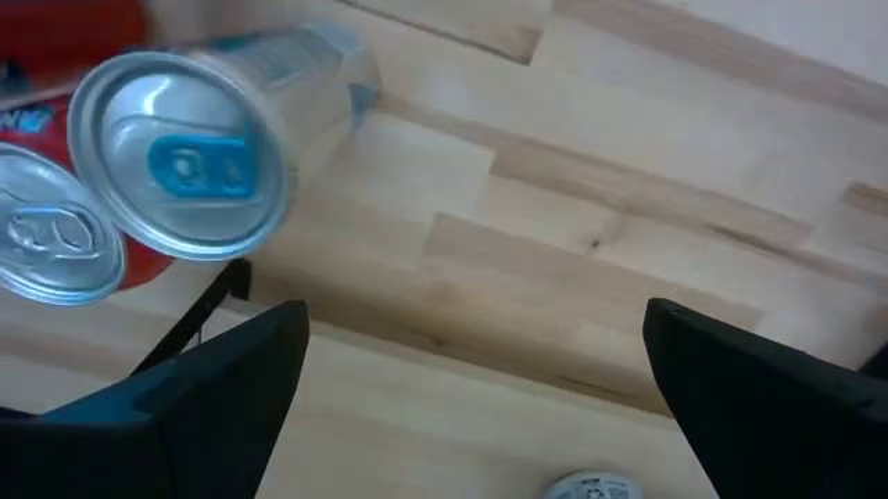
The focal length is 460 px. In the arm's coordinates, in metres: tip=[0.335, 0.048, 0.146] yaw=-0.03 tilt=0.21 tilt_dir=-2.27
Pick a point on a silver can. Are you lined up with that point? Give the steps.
Silver can: at (63, 257)
Going straight down, the gripper lands at: (499, 141)
Error right in the image: about -0.129 m
Error up in the image: about 0.000 m
Image right, in the arm's axes = (cos(yaw), sin(yaw)) = (cos(-0.03), sin(-0.03)) = (1.000, -0.030)
Image up, in the arm's axes = (-sin(yaw), cos(yaw)) = (0.030, 1.000)
Move = error right * image right + error up * image up = -0.129 * (1.000, -0.030) + 0.000 * (0.030, 1.000) = (-0.129, 0.004) m
Goal = tip + move = (0.335, 0.048) + (-0.129, 0.004) = (0.206, 0.052) m
Distance to move = sqrt((-0.129)^2 + 0.004^2) = 0.129 m
Lined up (within 0.02 m)? 0.129 >= 0.02, so no
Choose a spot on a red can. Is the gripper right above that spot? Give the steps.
Red can: at (35, 122)
Going straight down, the gripper lands at: (499, 141)
Error right in the image: about -0.131 m
Error up in the image: about 0.037 m
Image right, in the arm's axes = (cos(yaw), sin(yaw)) = (cos(-0.03), sin(-0.03)) = (1.000, -0.030)
Image up, in the arm's axes = (-sin(yaw), cos(yaw)) = (0.030, 1.000)
Move = error right * image right + error up * image up = -0.131 * (1.000, -0.030) + 0.037 * (0.030, 1.000) = (-0.130, 0.041) m
Goal = tip + move = (0.335, 0.048) + (-0.130, 0.041) = (0.205, 0.089) m
Distance to move = sqrt((-0.130)^2 + 0.041^2) = 0.136 m
Lined up (within 0.02 m)? 0.136 >= 0.02, so no
